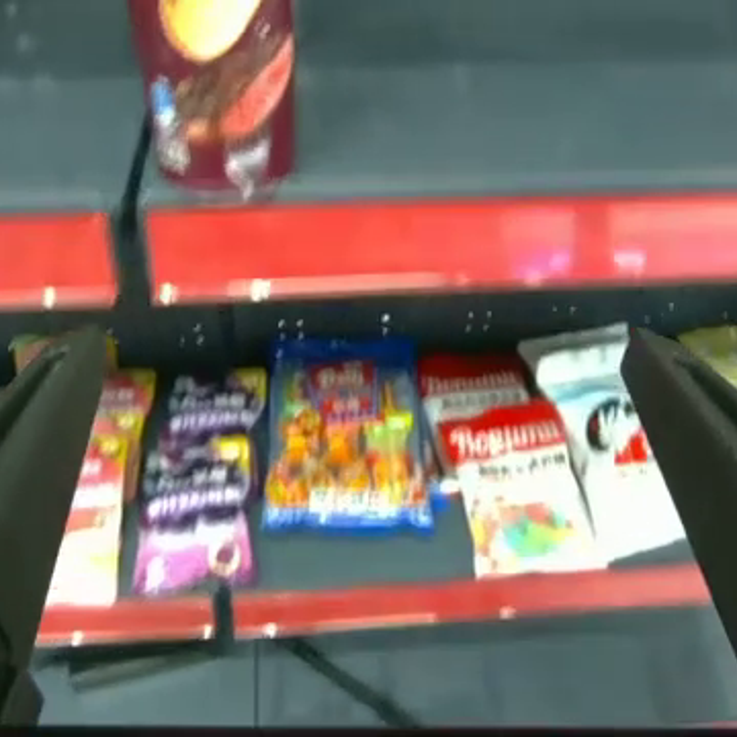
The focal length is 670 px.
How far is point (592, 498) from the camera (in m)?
0.642
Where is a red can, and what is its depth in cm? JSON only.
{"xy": [218, 44], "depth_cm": 25.0}
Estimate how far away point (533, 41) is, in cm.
42.1
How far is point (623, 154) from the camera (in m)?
0.322
